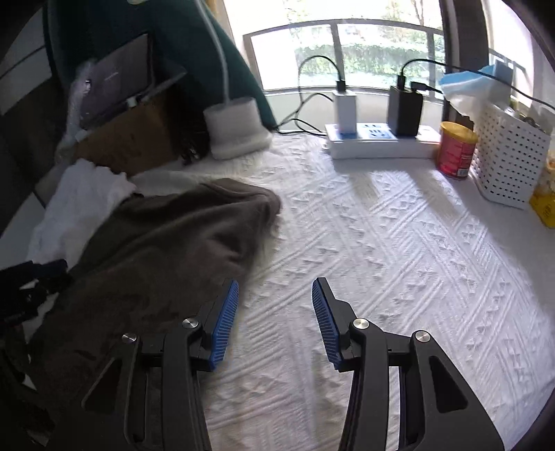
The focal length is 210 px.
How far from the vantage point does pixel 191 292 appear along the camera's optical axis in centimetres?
15.8

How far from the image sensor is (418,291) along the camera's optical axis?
0.447 feet

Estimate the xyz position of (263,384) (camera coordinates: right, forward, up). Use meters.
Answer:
(-0.008, 0.115, -0.107)

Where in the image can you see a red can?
(456, 149)

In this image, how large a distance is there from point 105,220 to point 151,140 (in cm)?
17.5

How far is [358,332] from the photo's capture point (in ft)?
0.234

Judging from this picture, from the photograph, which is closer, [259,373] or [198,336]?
[198,336]

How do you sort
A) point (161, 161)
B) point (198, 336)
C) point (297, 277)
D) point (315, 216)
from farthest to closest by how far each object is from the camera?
point (161, 161)
point (315, 216)
point (297, 277)
point (198, 336)

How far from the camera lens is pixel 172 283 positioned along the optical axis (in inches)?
6.49

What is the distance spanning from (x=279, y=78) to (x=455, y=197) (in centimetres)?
190.7

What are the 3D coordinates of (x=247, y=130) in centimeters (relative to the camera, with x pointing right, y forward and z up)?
(-4.9, 35.5, 17.0)

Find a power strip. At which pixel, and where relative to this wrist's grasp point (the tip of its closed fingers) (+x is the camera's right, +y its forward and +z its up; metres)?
[378,138], offset (0.146, 0.132, 0.160)

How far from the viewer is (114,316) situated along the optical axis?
0.143 meters

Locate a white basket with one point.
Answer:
[510,156]

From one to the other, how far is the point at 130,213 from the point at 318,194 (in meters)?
0.240

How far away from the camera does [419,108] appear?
0.720 ft

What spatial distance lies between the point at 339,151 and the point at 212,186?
17.6cm

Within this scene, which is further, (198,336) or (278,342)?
(278,342)

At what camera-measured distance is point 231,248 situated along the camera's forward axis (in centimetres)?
17.1

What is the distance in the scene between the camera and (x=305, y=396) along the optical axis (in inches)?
4.14
